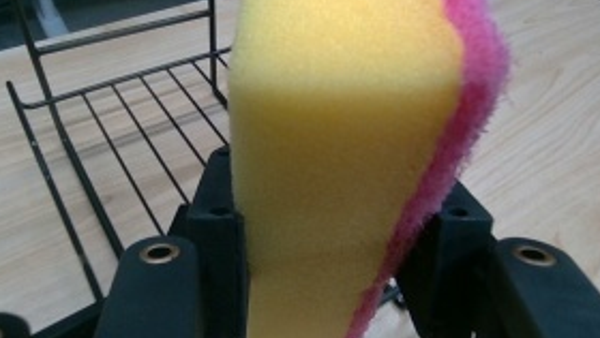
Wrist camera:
Under 140 millimetres from the camera, the point at <131, 41>? Return a boolean.

false

Any idea how far the point at <131, 41> is from the point at <78, 3>?

Somewhere around 1450 millimetres.

Identify whichever of the point at <241, 262> and the point at <78, 3> lies farther from the camera.

The point at <78, 3> lies farther out.

Between the point at <159, 135> and the point at <153, 302>, which is further from where the shot was taken?

The point at <159, 135>.

What's the camera's distance to the point at <9, 249>?

I'd estimate 226 millimetres.

